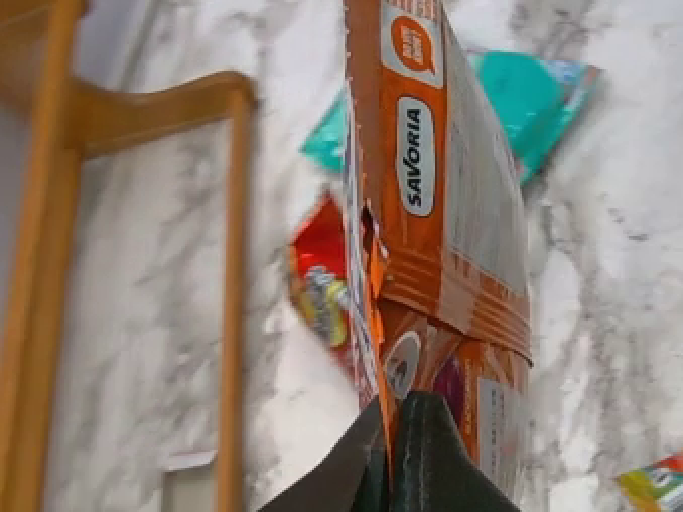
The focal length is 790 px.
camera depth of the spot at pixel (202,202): 63.8 centimetres
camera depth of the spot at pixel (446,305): 14.8 centimetres
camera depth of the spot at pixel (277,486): 51.0 centimetres
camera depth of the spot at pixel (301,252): 45.3 centimetres
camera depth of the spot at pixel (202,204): 63.8 centimetres
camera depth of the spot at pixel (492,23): 57.7 centimetres
